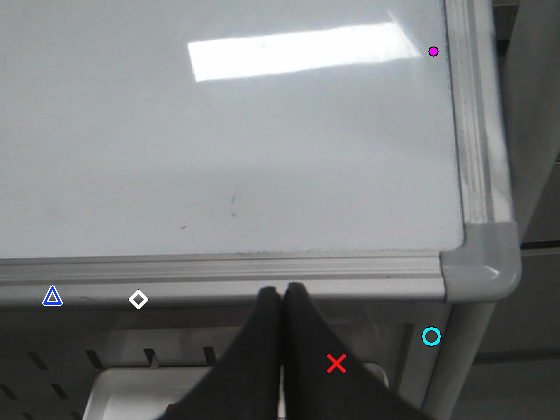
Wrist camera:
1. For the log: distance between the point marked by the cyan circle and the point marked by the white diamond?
172 mm
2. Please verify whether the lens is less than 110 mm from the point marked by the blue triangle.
No
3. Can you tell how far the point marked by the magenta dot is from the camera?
197 mm
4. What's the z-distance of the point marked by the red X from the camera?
77 mm
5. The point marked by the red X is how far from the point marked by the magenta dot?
165 mm
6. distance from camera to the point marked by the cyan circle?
257 mm
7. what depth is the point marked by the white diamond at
181 mm
